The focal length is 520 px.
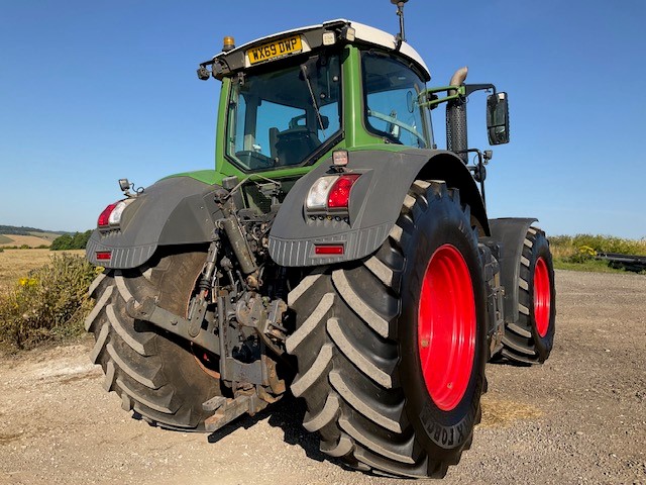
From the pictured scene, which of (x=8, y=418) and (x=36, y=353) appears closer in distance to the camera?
(x=8, y=418)

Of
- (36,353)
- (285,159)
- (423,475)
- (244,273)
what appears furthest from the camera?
(36,353)

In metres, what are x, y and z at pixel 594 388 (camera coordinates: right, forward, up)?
(2.24, 4.27, -1.21)

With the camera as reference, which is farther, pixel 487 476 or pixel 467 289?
pixel 467 289

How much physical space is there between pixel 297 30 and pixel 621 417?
11.3 feet

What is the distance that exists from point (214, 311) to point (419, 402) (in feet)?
5.18

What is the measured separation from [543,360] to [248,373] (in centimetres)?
341

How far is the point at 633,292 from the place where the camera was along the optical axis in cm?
1075

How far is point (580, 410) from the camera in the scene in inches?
148

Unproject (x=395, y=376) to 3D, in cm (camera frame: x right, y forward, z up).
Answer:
(33, 237, -61)

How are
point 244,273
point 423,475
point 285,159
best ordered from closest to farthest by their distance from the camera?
point 423,475, point 244,273, point 285,159

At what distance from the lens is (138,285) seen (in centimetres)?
328

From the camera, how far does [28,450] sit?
11.2 ft

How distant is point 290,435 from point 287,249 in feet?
5.20

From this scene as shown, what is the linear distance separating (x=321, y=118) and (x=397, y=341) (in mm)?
1767

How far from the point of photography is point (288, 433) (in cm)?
349

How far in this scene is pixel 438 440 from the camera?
2.62 metres

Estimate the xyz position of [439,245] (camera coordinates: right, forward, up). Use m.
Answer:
(0.65, 2.89, -0.01)

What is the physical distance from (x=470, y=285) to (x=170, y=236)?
1.94 meters

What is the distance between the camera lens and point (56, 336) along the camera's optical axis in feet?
21.8

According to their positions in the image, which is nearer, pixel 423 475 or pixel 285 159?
pixel 423 475

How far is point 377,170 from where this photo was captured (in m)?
2.62

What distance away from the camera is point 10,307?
654cm
